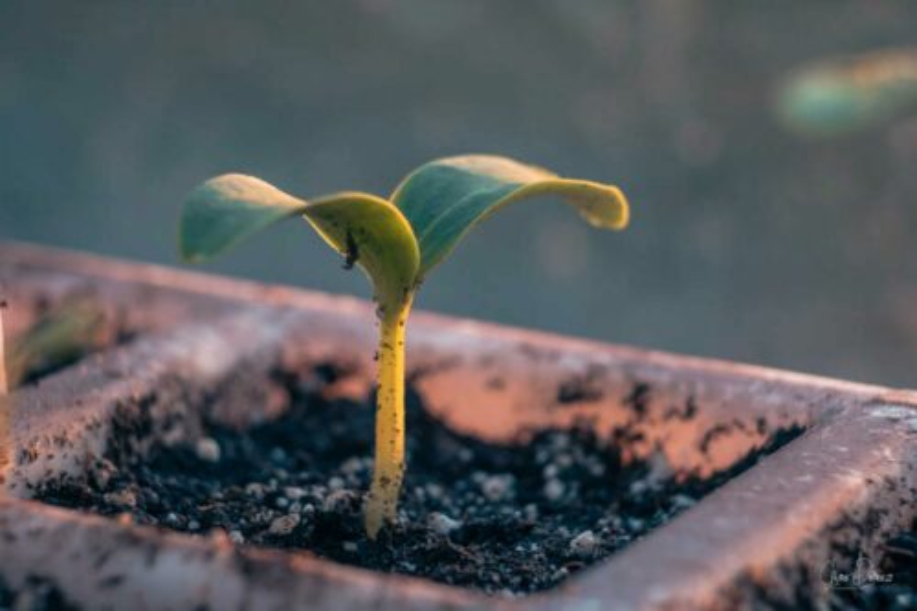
The real width of the plant stem at (389, 421) is roughly 0.003 m.
The estimate for the length of the plant stem at (389, 421) is 0.025 m.
Width-wise, the young sprout at (389, 254) comes in at 0.045 m.
The green leaf at (486, 193) lies at roughly 0.218 m from the camera.
